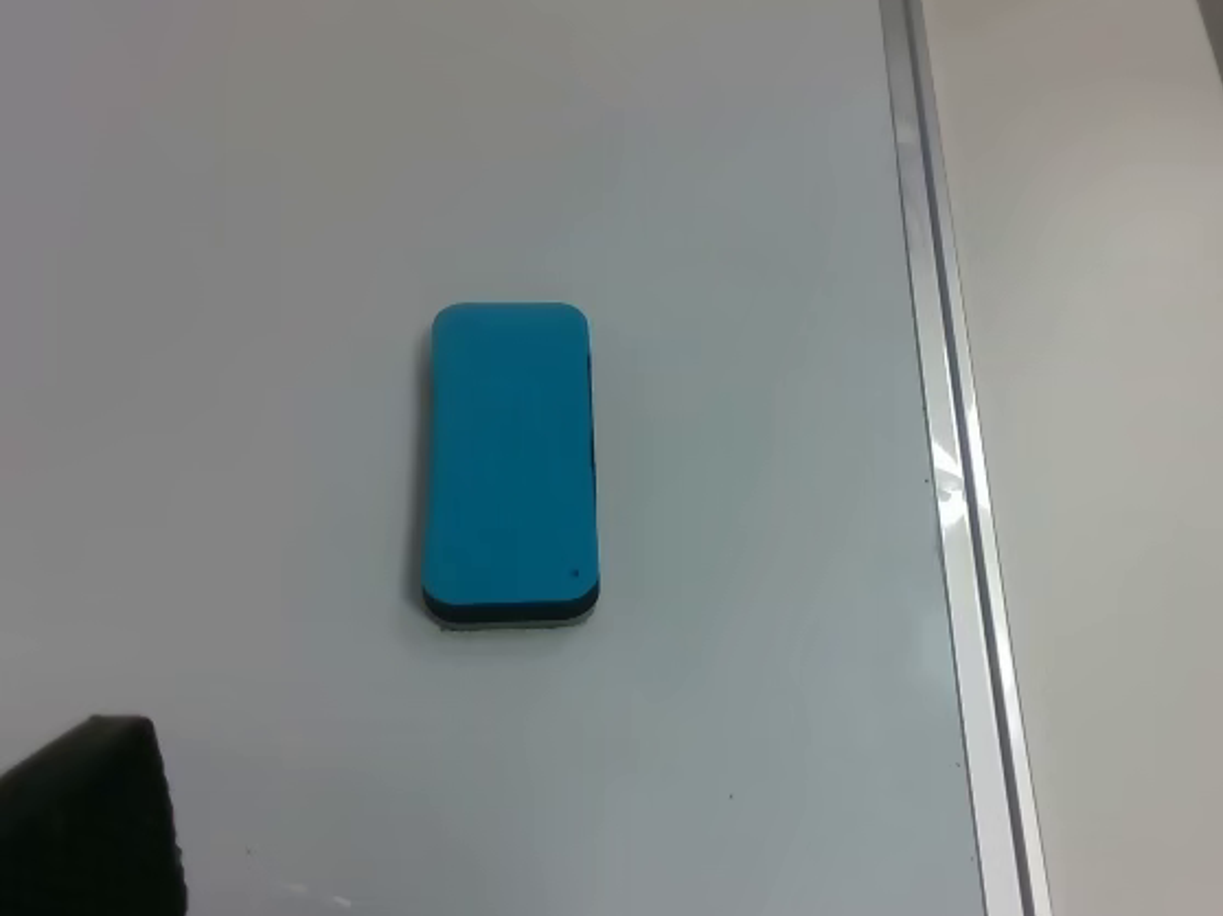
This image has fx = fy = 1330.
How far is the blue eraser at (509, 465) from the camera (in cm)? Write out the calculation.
Actual span ≈ 5.1 cm
Opposite edges: (430, 465), (592, 465)
Apparent span = 592 - 430 = 162 px
Depth = focal length × actual span / apparent span = 1330 × 5.1 / 162 = 41.9 cm
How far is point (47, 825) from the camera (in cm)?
10.1
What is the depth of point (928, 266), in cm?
52.8
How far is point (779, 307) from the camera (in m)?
0.51
